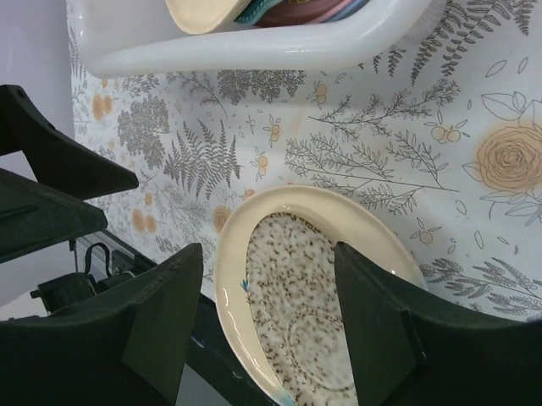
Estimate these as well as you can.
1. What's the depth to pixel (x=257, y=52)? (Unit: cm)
Roughly 16.4 centimetres.
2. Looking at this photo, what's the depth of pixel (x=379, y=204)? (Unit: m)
Roughly 0.269 metres.
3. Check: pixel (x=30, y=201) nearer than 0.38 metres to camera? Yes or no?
Yes.
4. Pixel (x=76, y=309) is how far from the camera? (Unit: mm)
Roughly 75 millimetres.
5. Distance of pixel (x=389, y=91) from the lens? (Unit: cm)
Roughly 25.1 centimetres.
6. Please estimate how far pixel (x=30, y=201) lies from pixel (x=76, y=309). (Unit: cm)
Roughly 13.8 centimetres.
